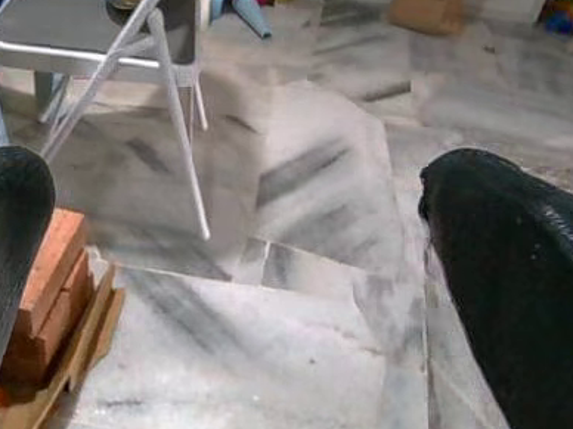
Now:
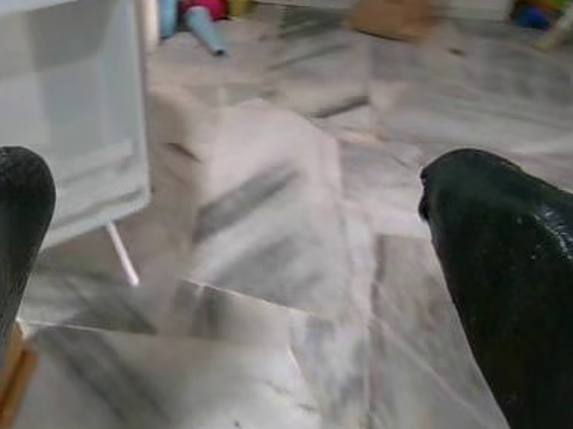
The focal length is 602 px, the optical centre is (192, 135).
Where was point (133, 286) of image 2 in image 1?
[206, 239]
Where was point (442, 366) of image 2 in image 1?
hidden
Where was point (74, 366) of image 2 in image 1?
[159, 304]
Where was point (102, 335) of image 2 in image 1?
[182, 279]
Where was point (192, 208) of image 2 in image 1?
[254, 174]
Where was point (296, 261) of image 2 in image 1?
[353, 226]
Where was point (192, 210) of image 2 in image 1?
[254, 176]
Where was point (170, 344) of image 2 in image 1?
[245, 290]
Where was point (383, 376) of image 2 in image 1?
[438, 328]
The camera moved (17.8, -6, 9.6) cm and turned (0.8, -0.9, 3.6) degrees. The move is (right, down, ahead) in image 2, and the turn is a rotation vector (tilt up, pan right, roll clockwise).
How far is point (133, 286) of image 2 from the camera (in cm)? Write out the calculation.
In image 1: (206, 239)
Lens distortion: small
Corrected for the turn = (206, 239) rotated by (-0.8, 0.9, -3.6) degrees = (222, 246)
Disparity in x = 222 - 133 = 89 px
Pixels from centre = 222 - 192 = 30 px
Depth = (focal length × move right - pixels from centre × move ahead) / disparity = (602 × 17.8 - 30 × 9.6) / 89 = (10715.6 - 288) / 89 = 10427.6 / 89 = 117.2 cm
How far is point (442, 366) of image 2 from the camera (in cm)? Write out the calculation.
In image 1: hidden, so can't triangulate
Depth by eye ≈ 102.1 cm
